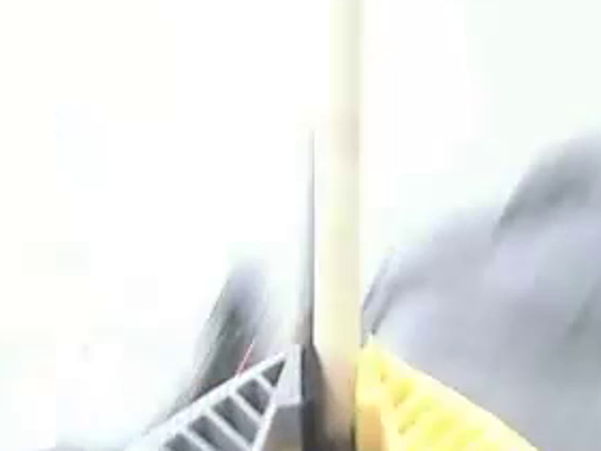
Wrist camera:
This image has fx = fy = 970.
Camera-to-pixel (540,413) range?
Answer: roughly 79.9 cm
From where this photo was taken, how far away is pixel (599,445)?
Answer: roughly 77.4 cm
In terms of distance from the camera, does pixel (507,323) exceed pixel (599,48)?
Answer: no
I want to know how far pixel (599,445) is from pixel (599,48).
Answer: roughly 73.6 cm
